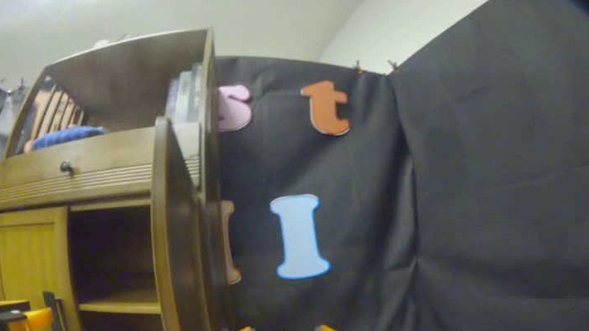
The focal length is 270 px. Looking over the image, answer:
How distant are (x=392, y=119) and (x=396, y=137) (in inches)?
4.29

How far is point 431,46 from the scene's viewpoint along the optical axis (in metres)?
0.999

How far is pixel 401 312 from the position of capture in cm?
88.6

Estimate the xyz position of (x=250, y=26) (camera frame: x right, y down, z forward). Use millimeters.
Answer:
(-403, -1592, 2278)

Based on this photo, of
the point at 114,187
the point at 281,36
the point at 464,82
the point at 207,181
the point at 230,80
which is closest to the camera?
the point at 114,187

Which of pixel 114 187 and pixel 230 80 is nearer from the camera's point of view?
pixel 114 187

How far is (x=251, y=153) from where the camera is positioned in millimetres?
957

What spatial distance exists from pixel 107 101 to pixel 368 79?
116.9cm

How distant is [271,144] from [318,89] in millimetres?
383

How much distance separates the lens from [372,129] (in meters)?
1.128

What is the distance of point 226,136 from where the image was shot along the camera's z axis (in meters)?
0.953

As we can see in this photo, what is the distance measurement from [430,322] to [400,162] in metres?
0.795

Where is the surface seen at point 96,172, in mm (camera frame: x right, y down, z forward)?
(-373, -8, 407)

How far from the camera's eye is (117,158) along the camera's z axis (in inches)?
16.82

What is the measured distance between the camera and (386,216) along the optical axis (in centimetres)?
100.7

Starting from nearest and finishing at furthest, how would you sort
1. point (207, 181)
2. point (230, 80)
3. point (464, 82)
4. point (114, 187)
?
point (114, 187) < point (207, 181) < point (464, 82) < point (230, 80)

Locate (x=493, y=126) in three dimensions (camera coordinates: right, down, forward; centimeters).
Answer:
(66.4, -19.3, 71.5)

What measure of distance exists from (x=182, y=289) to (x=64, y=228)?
385mm

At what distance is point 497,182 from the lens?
68.6cm

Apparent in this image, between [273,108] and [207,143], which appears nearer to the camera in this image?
[207,143]

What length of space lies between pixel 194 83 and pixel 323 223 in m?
0.675

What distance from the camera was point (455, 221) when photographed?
2.747 ft
